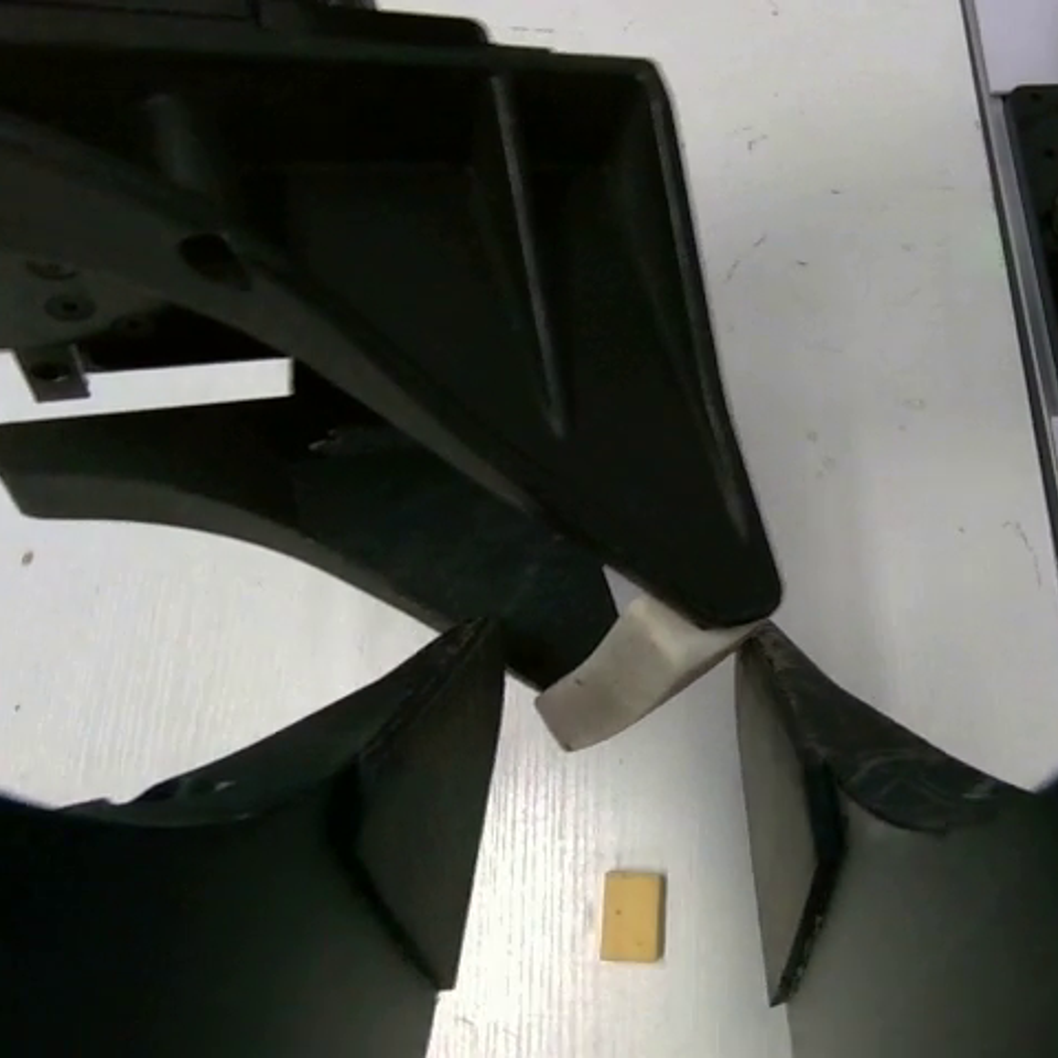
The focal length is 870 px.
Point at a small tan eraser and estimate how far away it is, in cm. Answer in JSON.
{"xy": [631, 935], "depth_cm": 33.1}
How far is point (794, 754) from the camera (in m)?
0.088
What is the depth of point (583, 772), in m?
0.364
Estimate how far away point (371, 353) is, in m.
0.105
